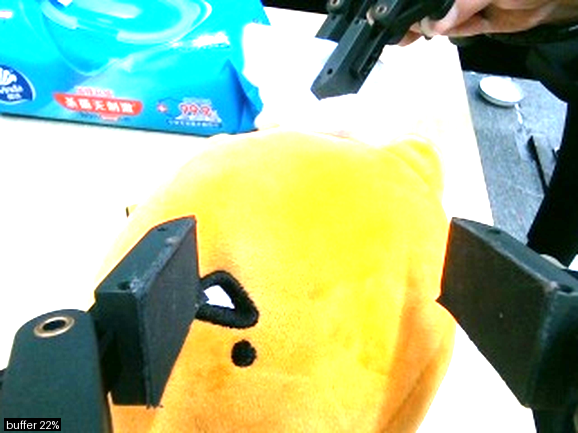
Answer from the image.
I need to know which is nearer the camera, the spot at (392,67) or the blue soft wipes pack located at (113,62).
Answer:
The blue soft wipes pack located at (113,62) is nearer.
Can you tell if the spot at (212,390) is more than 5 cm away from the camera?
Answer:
Yes.
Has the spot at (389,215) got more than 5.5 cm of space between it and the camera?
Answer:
Yes.
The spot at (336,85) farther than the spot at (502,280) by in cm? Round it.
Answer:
About 11 cm further away.
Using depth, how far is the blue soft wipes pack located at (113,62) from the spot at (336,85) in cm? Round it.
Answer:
It comes to 15 cm.
